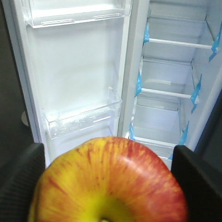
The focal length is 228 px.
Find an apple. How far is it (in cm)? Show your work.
Pixel: (110, 182)
Edges: (39, 179), (174, 179)
Size in the image = 174 - 39 = 135 px
Actual size ≈ 5.7 cm
Depth = focal length * actual size / size in the image = 228 * 5.7 / 135 = 9.6 cm
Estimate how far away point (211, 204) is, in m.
0.08
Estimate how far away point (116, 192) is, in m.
0.09
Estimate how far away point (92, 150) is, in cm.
9.6
